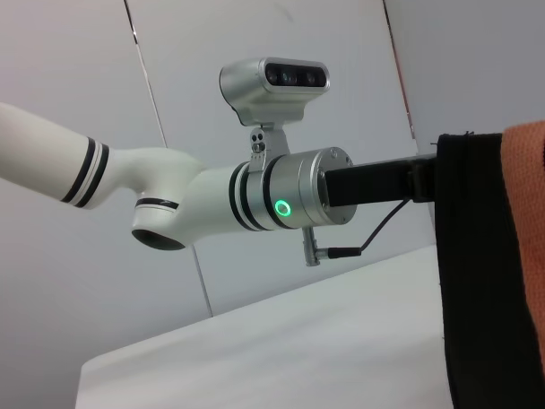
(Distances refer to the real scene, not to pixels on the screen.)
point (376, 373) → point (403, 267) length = 14 in
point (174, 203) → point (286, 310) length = 13 in
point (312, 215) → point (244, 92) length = 4 in
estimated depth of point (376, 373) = 20 in
